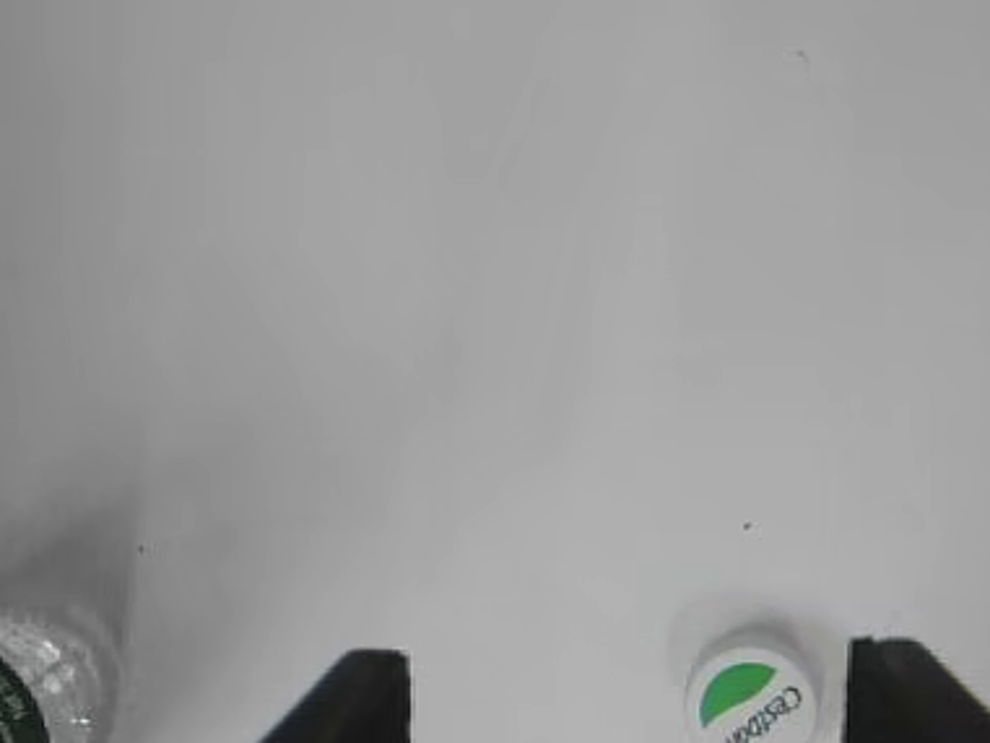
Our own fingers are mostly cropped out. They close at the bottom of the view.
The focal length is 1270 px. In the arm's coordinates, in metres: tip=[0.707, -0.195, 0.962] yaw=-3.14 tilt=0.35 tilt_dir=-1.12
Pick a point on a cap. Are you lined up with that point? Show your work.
Cap: pixel (752, 705)
Going straight down, the gripper lands at: (733, 497)
Error right in the picture: about 0.005 m
Error up in the picture: about -0.046 m
Picture right, in the arm's axes = (cos(yaw), sin(yaw)) = (cos(-3.14), sin(-3.14)) = (-1.000, -0.002)
Picture up, in the arm's axes = (-sin(yaw), cos(yaw)) = (0.002, -1.000)
Move = error right * picture right + error up * picture up = 0.005 * (-1.000, -0.002) + (-0.046) * (0.002, -1.000) = (-0.005, 0.046) m
New position = tip + move = (0.707, -0.195) + (-0.005, 0.046) = (0.702, -0.149) m
Distance to move = sqrt((-0.005)^2 + 0.046^2) = 0.046 m
Lined up (within 0.02 m)? 0.046 >= 0.02, so no
